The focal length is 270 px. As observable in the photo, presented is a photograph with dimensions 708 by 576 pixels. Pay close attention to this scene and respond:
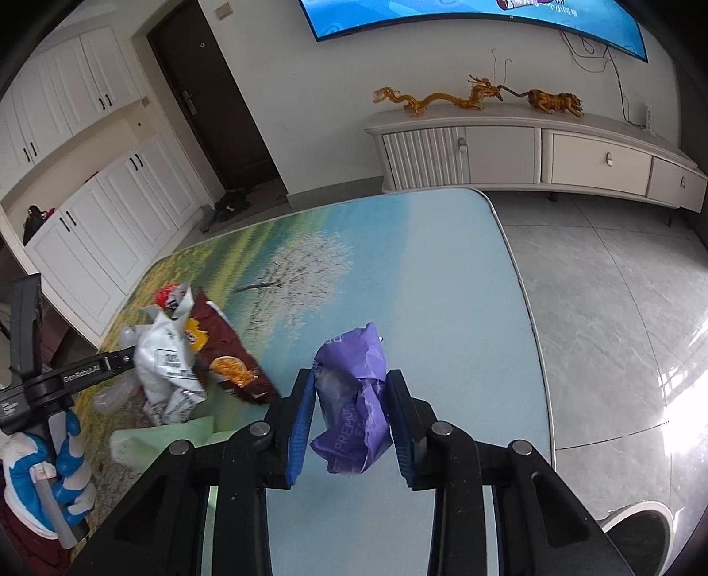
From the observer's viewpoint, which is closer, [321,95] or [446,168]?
[446,168]

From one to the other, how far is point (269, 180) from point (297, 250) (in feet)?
6.75

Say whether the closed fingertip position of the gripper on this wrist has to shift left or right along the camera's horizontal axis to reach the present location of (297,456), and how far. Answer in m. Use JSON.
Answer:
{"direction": "left", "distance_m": 0.017}

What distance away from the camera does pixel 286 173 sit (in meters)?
1.31

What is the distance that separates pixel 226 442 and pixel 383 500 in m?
0.08

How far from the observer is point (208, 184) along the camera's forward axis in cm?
193.7

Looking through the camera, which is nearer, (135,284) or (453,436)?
(453,436)

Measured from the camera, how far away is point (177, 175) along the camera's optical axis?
5.699ft

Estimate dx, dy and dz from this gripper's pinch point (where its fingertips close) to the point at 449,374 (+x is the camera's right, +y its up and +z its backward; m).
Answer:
(0.055, 0.000, -0.012)

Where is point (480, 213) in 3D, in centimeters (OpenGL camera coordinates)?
(12.2, 8.8, -22.1)

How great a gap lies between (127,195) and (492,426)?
224.2 centimetres

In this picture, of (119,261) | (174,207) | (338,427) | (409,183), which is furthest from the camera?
(174,207)

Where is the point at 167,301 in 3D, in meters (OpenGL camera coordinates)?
(-0.196, 0.008, -0.247)

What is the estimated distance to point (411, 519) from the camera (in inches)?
3.84

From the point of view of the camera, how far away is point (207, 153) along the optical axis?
1.85 metres

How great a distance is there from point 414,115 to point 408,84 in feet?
0.67

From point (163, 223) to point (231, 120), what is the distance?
95.5 cm

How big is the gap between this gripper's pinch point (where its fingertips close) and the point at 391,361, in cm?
3.8

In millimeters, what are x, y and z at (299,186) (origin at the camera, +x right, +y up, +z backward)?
(-268, 661, -1357)

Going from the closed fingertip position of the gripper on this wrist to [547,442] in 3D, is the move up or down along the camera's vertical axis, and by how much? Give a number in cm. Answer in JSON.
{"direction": "down", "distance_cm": 3.0}

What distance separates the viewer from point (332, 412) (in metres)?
0.10

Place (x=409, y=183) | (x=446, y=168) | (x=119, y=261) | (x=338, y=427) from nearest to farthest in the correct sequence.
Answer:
1. (x=338, y=427)
2. (x=446, y=168)
3. (x=409, y=183)
4. (x=119, y=261)

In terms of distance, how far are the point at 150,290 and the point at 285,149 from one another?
3.739 feet

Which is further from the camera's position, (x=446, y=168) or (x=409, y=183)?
(x=409, y=183)

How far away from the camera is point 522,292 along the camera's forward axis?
157 mm

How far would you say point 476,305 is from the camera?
0.16m

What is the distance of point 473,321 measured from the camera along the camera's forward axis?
0.16 metres
